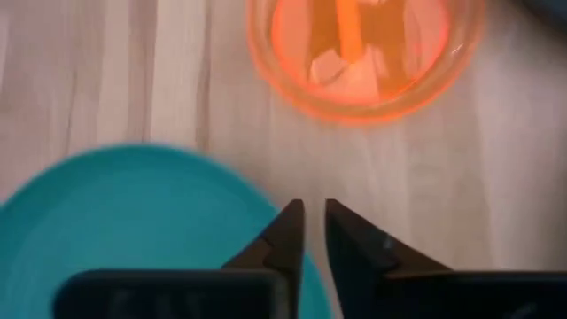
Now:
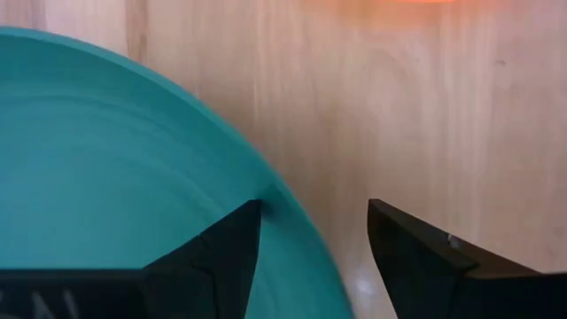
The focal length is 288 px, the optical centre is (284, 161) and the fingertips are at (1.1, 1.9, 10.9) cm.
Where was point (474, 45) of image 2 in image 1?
[395, 142]
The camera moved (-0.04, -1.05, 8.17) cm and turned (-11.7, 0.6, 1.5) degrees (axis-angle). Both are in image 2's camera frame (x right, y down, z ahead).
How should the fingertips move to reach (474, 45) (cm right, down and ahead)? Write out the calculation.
In image 1: (395, 142)
Lens distortion: small
With the camera's turn undone = (395, 142) rotated by (11.7, -0.6, -1.5) degrees = (394, 78)
Shift in x = 394 − 474 = -80 px
Pixels from centre = 394 − 284 = 110 px
Depth = (focal length × move right − pixels from centre × move ahead) / shift = (288 × (-0.04) − 110 × 8.17) / (-80) = (-11.52 − 898.7) / (-80) = -910.22 / (-80) = 11.4 cm
Right of the camera = (x − centre x) × depth / focal length = (474 − 284) × 11.4 / 288 = 7.5 cm
Down from the camera = (y − centre y) × depth / focal length = (45 − 161) × 11.4 / 288 = -4.6 cm
From the fingertips = (right, down, depth) − fingertips = (7.5, -4.6, 11.4) − (1.1, 1.9, 10.9) = (6.4, -6.5, 0.5) cm
Between the fingers? no
